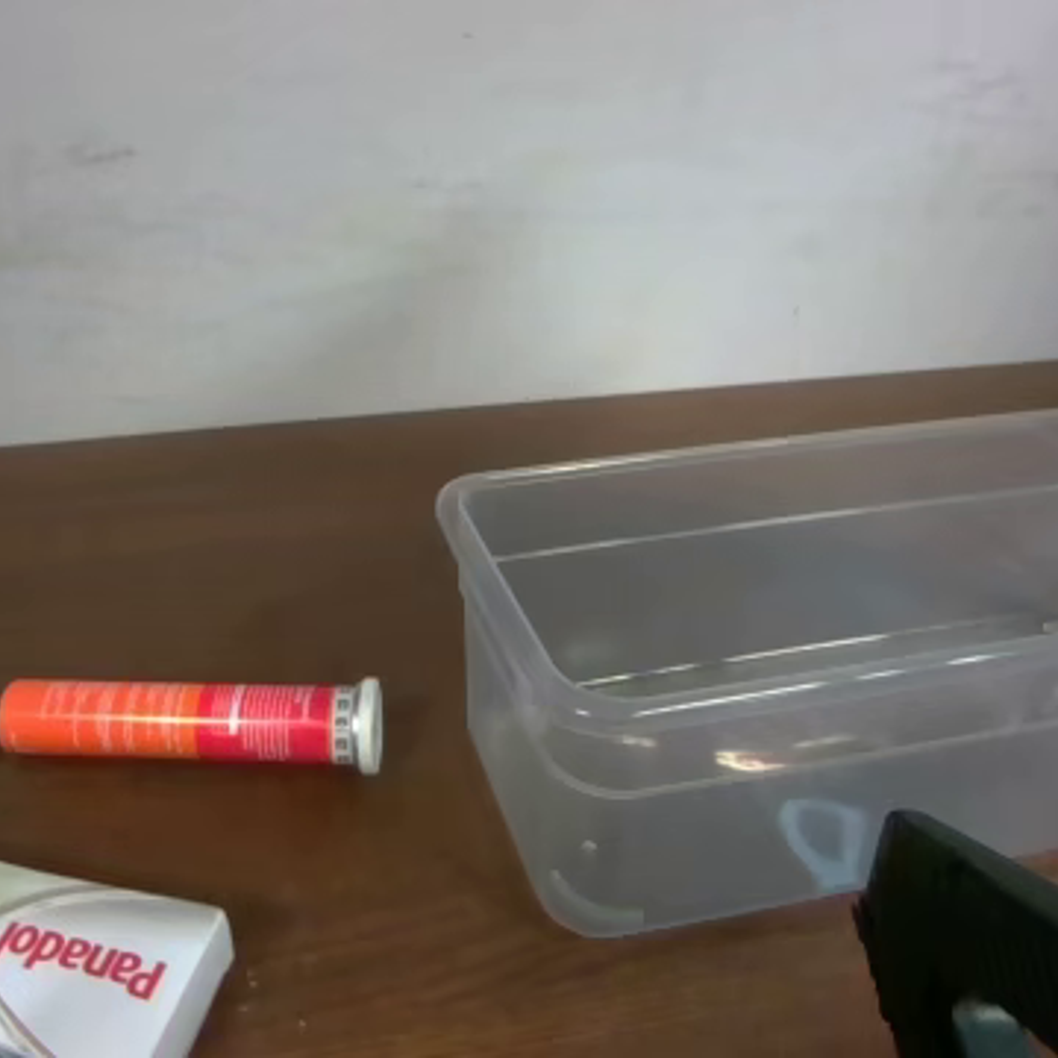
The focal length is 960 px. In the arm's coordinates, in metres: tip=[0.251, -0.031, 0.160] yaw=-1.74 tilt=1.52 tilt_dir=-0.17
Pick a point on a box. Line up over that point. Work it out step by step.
Box: at (839, 603)
Where the gripper would land: below the image
Gap right in the image ≈ 0.178 m
Gap up in the image ≈ 0.269 m
Image right, in the arm's axes = (cos(yaw), sin(yaw)) = (cos(-1.74), sin(-1.74)) = (-0.168, -0.986)
Image up, in the arm's axes = (-sin(yaw), cos(yaw)) = (0.986, -0.168)
Move = gap right × image right + gap up × image up = 0.178 × (-0.168, -0.986) + 0.269 × (0.986, -0.168) = (0.235, -0.221) m
Goal = tip + move = (0.251, -0.031) + (0.235, -0.221) = (0.486, -0.252) m
Distance to move = √(0.235² + (-0.221)²) = 0.323 m
Already lined up (within 0.02 m)? 0.323 ≥ 0.02, so no
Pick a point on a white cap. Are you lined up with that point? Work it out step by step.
White cap: at (368, 715)
Where the gripper would land: below the image
Gap right in the image ≈ -0.016 m
Gap up in the image ≈ 0.194 m
Image right, in the arm's axes = (cos(yaw), sin(yaw)) = (cos(-1.74), sin(-1.74)) = (-0.168, -0.986)
Image up, in the arm's axes = (-sin(yaw), cos(yaw)) = (0.986, -0.168)
Move = gap right × image right + gap up × image up = -0.016 × (-0.168, -0.986) + 0.194 × (0.986, -0.168) = (0.194, -0.017) m
Goal = tip + move = (0.251, -0.031) + (0.194, -0.017) = (0.445, -0.048) m
Distance to move = √(0.194² + (-0.017)²) = 0.195 m
Lined up (within 0.02 m)? 0.195 ≥ 0.02, so no
